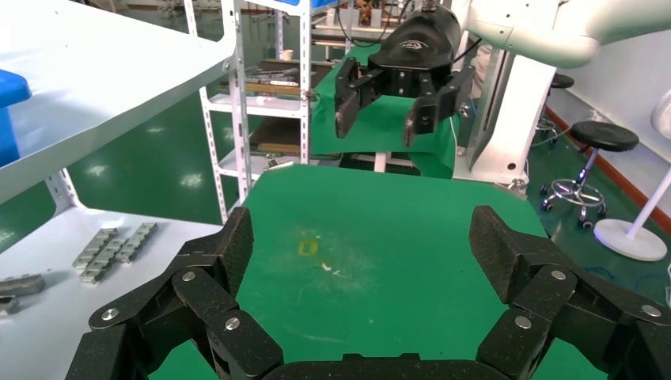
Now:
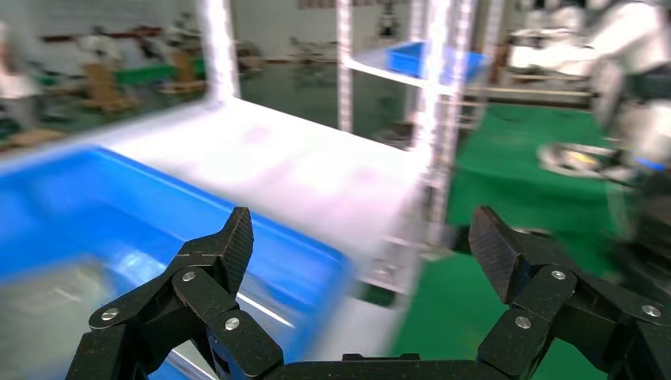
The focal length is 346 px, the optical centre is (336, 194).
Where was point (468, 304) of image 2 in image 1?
[295, 202]
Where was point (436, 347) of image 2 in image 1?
hidden
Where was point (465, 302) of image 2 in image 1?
[293, 201]
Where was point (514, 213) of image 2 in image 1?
[371, 138]
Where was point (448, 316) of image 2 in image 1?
[273, 214]
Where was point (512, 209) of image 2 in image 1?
[369, 134]
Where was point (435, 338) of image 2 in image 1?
hidden
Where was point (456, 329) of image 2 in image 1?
[279, 224]
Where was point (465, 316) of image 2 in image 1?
[290, 212]
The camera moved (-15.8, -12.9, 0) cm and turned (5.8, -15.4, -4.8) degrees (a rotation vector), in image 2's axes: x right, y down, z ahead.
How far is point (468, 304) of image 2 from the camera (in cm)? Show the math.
Match in image 1: (295, 202)
Lens distortion: small
Without the rotation = (295, 202) rotated by (-5.8, 15.4, 4.8) degrees = (387, 238)
Parallax in x = 387 - 468 = -81 px
Pixels from centre = 387 - 336 = 51 px
Depth = (focal length * move right - pixels from centre * move ahead) / parallax = (346 * (-15.8) - 51 * 0) / (-81) = (-5466.8 - 0) / (-81) = -5466.8 / (-81) = 67.5 cm
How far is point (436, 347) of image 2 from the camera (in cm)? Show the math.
Match in image 1: hidden, so can't triangulate
Depth: about 58.6 cm
